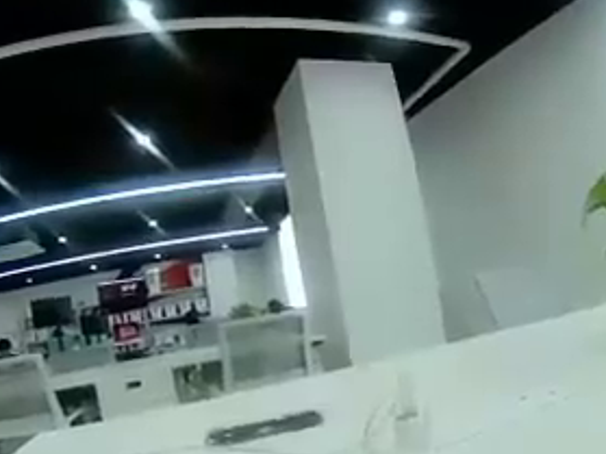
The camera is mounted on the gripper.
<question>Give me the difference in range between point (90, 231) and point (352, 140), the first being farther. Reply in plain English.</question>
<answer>It's 7.2 ft deeper.</answer>
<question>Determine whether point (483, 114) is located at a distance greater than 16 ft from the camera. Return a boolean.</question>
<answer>false</answer>
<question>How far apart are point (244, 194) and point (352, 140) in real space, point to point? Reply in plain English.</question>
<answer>Straight line: 8.2 ft.</answer>
